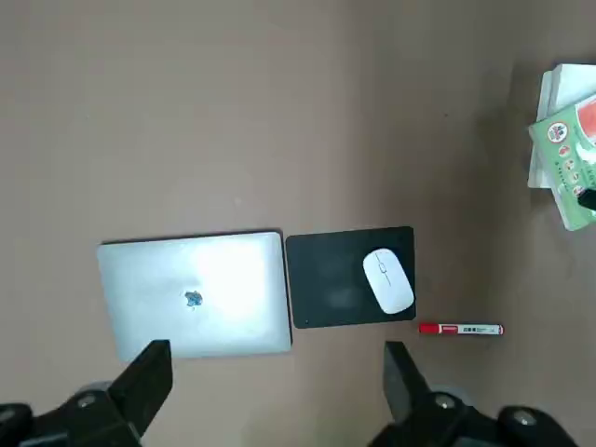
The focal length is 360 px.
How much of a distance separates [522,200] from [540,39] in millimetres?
239

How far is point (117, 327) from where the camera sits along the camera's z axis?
0.618 meters

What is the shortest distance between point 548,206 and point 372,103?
0.328 metres

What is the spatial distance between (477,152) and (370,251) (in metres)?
0.228

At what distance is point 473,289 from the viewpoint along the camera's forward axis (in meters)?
0.603

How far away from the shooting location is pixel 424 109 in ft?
1.804

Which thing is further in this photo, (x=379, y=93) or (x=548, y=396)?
(x=548, y=396)

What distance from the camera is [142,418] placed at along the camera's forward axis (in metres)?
0.116

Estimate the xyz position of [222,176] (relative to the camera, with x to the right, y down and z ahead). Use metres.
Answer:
(-0.123, -0.083, 0.574)

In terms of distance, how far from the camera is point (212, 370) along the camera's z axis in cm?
63.9

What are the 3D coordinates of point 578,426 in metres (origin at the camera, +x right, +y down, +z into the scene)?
(0.504, 0.357, 0.650)

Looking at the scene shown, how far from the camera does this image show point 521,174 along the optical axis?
566 mm

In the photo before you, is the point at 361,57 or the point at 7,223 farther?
the point at 7,223

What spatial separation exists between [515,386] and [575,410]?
12.1 cm

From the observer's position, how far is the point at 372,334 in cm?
62.1

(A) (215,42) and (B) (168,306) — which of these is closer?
(A) (215,42)

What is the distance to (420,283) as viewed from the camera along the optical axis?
0.603 meters

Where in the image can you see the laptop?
(194, 294)
